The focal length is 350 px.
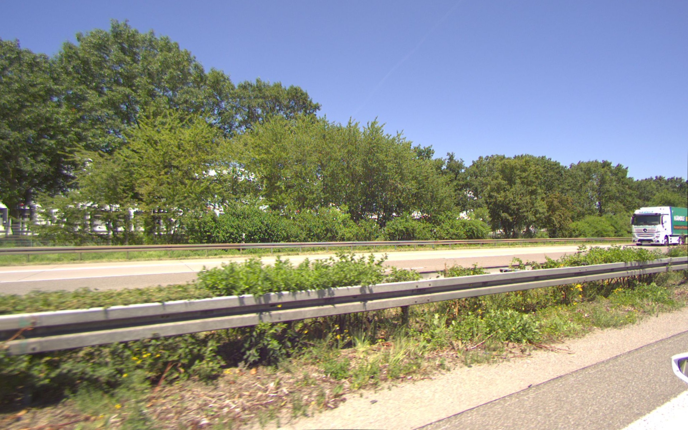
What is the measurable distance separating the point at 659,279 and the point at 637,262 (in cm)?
146

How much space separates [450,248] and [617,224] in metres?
42.1

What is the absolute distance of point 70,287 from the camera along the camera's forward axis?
28.0 ft

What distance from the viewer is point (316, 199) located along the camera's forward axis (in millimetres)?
30295

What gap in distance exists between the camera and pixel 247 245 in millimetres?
23729

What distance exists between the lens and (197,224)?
23024 mm

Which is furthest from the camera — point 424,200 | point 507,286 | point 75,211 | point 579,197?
point 579,197

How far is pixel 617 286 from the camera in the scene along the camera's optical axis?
24.7 ft

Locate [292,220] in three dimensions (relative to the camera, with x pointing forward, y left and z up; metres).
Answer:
(28.37, 4.37, -0.24)

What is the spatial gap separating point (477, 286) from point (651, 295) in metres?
4.59

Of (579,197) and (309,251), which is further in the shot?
(579,197)

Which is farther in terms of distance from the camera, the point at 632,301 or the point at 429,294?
the point at 632,301

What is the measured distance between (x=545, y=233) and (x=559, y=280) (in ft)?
141

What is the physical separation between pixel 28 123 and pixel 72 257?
21520mm

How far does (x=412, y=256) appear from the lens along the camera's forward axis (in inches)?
709

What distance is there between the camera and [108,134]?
87.0 ft

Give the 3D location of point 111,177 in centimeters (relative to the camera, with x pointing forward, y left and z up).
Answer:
(2432, 1622, 268)

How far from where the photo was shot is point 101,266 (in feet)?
44.3

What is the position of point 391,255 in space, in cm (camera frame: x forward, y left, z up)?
(1890, -242, -194)

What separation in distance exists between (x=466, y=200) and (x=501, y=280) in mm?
51009

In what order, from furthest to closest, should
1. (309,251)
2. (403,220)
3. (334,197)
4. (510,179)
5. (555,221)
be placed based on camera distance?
(555,221)
(510,179)
(334,197)
(403,220)
(309,251)

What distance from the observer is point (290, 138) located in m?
29.1

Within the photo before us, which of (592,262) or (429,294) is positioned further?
(592,262)
